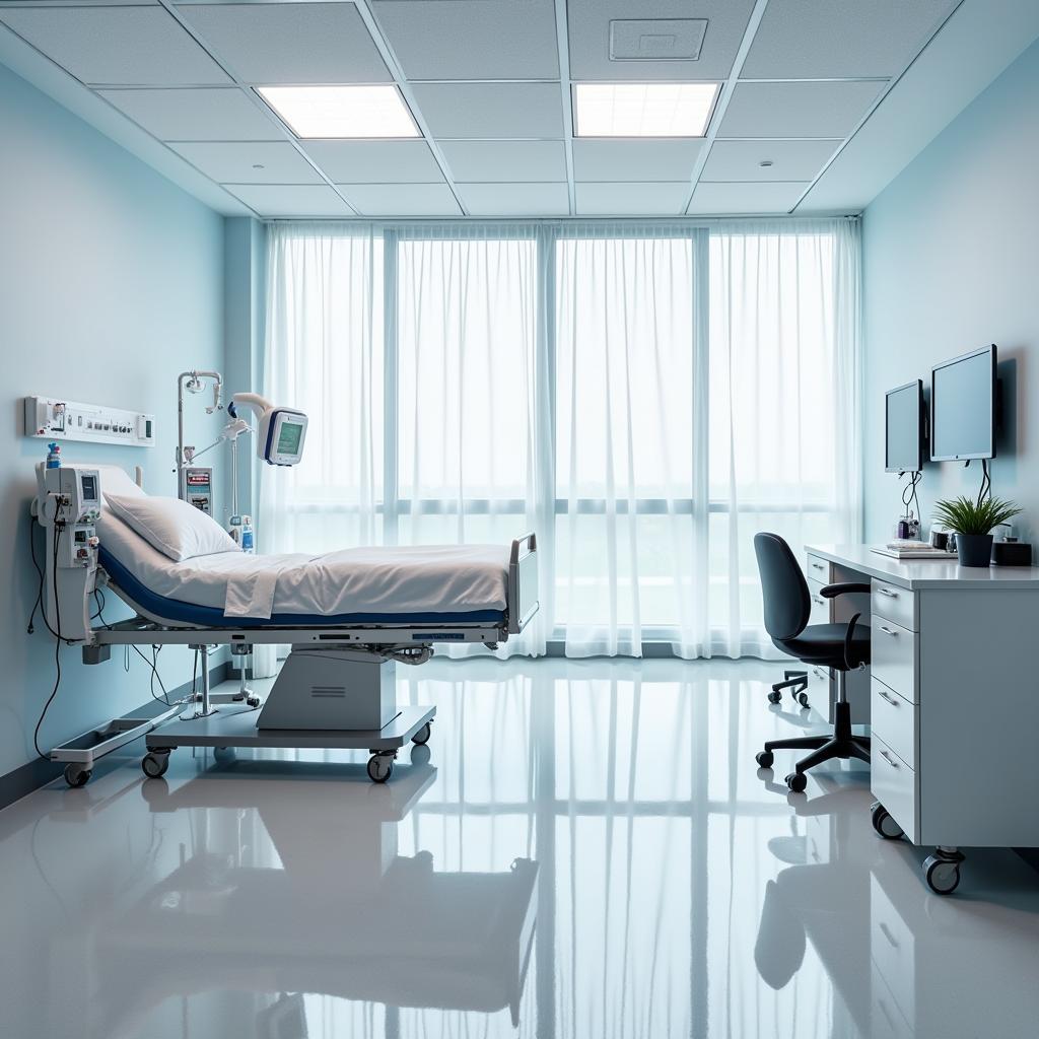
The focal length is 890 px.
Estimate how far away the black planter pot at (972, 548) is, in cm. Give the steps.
Opposite edges: (956, 548), (992, 548)
True span ~ 12.7 cm
Apparent span = 992 - 956 = 36 px
Distance from the camera = focal length * true span / apparent span = 890 * 12.7 / 36 = 314.0 cm
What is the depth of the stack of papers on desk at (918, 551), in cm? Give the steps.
Opposite edges: (871, 551), (953, 551)
True span ~ 32.9 cm
Apparent span = 953 - 871 = 82 px
Distance from the camera = focal length * true span / apparent span = 890 * 32.9 / 82 = 357.1 cm
